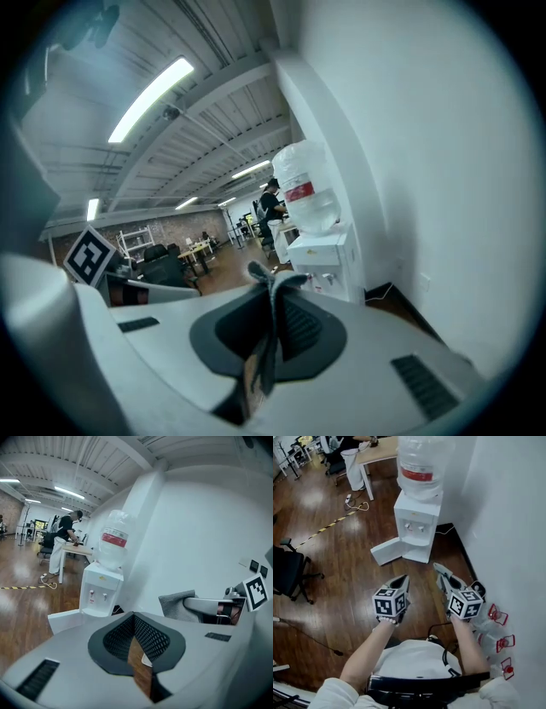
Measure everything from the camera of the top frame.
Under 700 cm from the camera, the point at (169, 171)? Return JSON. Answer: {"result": true}
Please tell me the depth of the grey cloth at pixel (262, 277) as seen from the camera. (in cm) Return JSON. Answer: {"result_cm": 10}
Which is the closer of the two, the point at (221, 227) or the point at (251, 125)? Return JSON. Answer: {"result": "point at (251, 125)"}
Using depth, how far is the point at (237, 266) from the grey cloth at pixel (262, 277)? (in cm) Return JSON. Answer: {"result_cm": 315}
